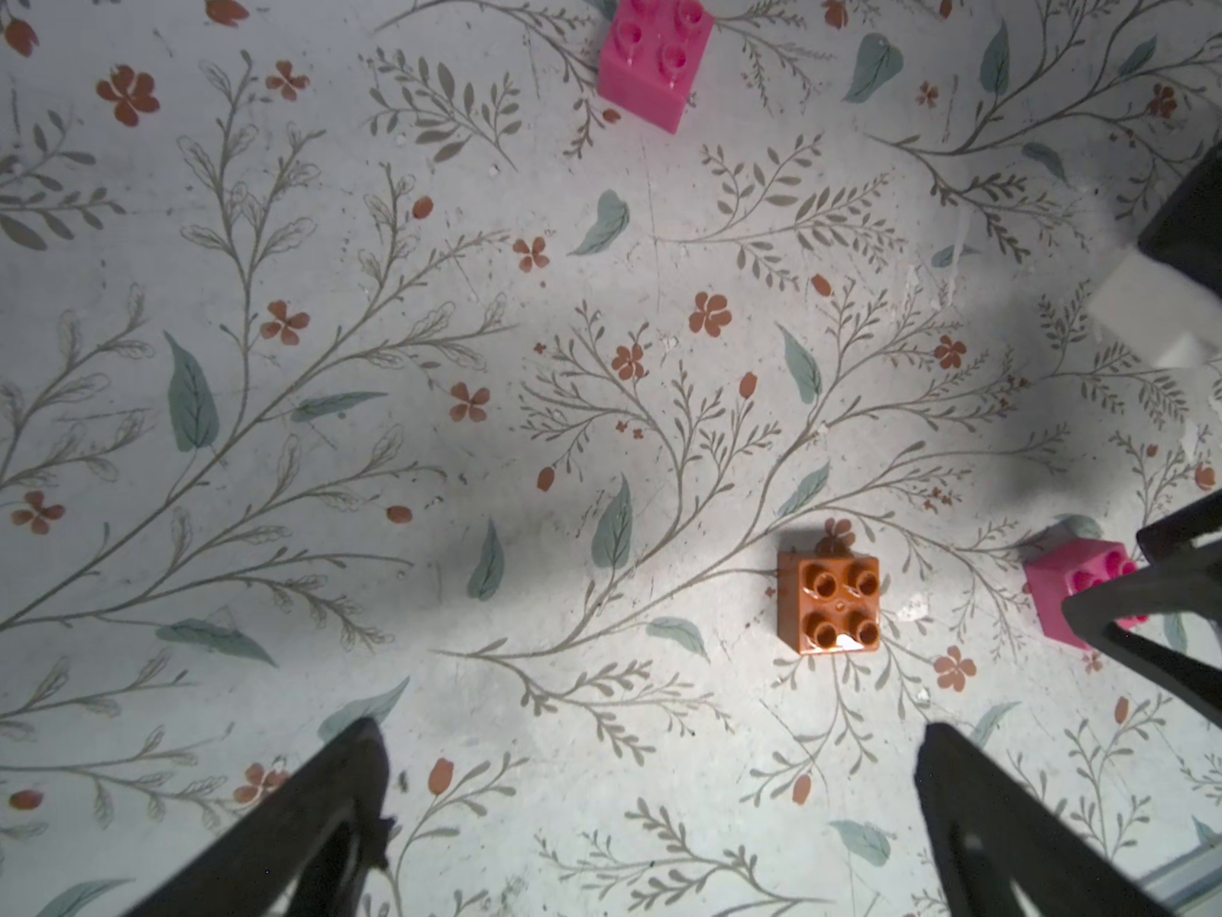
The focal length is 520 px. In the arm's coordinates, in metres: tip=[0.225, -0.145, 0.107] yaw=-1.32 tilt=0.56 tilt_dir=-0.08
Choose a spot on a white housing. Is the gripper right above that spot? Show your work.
White housing: pixel (1204, 326)
Spot straight below the gripper: (616, 624)
Error right in the picture ≈ 0.133 m
Error up in the picture ≈ 0.081 m
Picture right, in the arm's axes = (cos(yaw), sin(yaw)) = (cos(-1.32), sin(-1.32)) = (0.248, -0.969)
Picture up, in the arm's axes = (-sin(yaw), cos(yaw)) = (0.969, 0.248)
Move = error right * picture right + error up * picture up = 0.133 * (0.248, -0.969) + 0.081 * (0.969, 0.248) = (0.111, -0.109) m
New position = tip + move = (0.225, -0.145) + (0.111, -0.109) = (0.336, -0.254) m
Distance to move = sqrt(0.111^2 + (-0.109)^2) = 0.156 m
Lined up (within 0.02 m)? 0.156 >= 0.02, so no
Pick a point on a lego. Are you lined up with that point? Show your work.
Lego: pixel (829, 605)
Spot straight below the gripper: (616, 624)
Error right in the picture ≈ 0.073 m
Error up in the picture ≈ 0.007 m
Picture right, in the arm's axes = (cos(yaw), sin(yaw)) = (cos(-1.32), sin(-1.32)) = (0.248, -0.969)
Picture up, in the arm's axes = (-sin(yaw), cos(yaw)) = (0.969, 0.248)
Move = error right * picture right + error up * picture up = 0.073 * (0.248, -0.969) + 0.007 * (0.969, 0.248) = (0.025, -0.069) m
New position = tip + move = (0.225, -0.145) + (0.025, -0.069) = (0.250, -0.214) m
Distance to move = sqrt(0.025^2 + (-0.069)^2) = 0.073 m
Lined up (within 0.02 m)? 0.073 >= 0.02, so no
